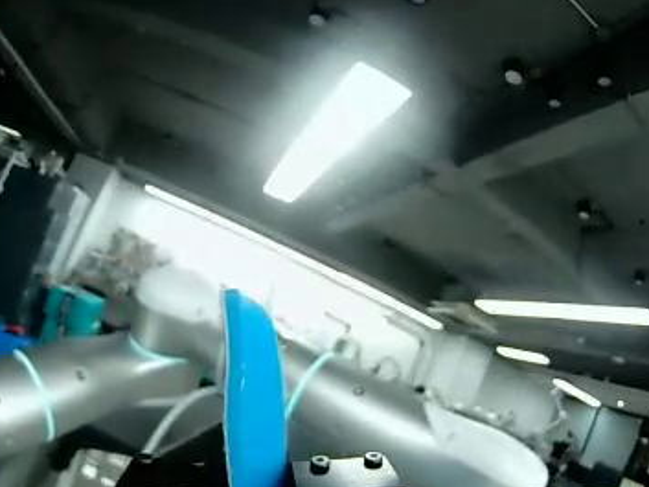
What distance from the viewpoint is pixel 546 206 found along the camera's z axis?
10.248 ft

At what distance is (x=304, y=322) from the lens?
17.161ft

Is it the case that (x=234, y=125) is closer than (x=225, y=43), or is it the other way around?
(x=225, y=43)

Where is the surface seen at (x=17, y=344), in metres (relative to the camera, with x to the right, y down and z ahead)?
(-1.194, 0.377, 1.138)

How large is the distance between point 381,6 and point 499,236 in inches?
101.42

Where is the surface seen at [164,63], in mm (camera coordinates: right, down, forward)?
(-1493, -1836, 3331)

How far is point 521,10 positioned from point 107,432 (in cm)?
276.7

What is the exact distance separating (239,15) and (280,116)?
3.835 ft

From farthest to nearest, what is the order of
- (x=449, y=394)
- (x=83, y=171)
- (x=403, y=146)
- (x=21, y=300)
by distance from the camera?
(x=449, y=394) → (x=83, y=171) → (x=403, y=146) → (x=21, y=300)

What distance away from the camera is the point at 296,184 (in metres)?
3.204

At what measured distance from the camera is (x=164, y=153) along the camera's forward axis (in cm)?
508.1

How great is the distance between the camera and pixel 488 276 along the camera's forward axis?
470.8 cm

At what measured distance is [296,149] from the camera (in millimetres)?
2649

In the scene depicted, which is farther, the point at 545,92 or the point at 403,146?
the point at 403,146

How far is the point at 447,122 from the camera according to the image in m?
2.786

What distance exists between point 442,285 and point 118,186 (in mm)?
4946

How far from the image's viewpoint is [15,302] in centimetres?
138.9
